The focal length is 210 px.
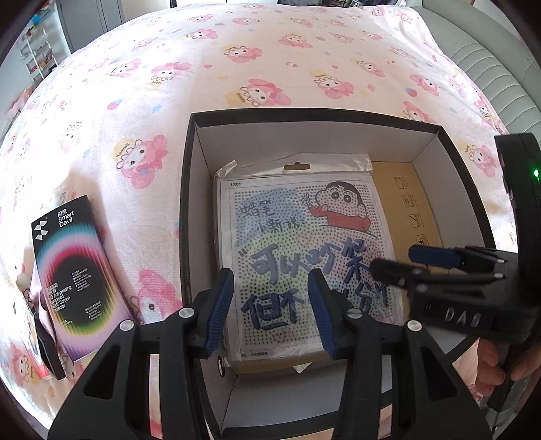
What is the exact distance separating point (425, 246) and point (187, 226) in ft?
0.684

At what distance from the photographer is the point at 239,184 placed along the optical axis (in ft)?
0.661

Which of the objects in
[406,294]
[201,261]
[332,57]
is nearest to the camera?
[201,261]

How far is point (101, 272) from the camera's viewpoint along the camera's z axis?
0.548 feet

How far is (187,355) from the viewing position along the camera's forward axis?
2.19 inches

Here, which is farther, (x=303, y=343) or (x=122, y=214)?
(x=122, y=214)

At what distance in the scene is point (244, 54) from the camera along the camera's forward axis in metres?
0.332

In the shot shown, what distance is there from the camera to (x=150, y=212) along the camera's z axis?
0.211 m

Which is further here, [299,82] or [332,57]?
[332,57]

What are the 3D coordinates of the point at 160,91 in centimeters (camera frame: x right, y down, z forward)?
(-18.8, -22.3, 27.2)

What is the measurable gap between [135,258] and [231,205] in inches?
4.94

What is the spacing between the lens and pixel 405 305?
16.5 cm

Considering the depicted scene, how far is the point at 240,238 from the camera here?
0.182 meters

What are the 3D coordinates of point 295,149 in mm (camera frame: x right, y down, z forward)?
(27, -74, 205)

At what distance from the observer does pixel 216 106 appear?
0.272 metres

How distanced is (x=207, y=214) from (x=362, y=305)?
163 mm

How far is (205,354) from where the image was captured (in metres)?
0.063

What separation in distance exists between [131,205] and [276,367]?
0.760 feet

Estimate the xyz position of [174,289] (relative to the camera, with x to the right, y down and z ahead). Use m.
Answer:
(-0.097, 0.070, 0.190)

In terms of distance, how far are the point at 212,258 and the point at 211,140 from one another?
0.105 meters

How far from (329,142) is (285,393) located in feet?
0.835

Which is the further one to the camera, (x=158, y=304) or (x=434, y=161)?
(x=434, y=161)

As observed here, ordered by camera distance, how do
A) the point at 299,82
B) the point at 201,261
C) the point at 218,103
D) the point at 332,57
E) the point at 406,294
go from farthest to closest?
the point at 332,57 > the point at 299,82 > the point at 218,103 > the point at 406,294 > the point at 201,261
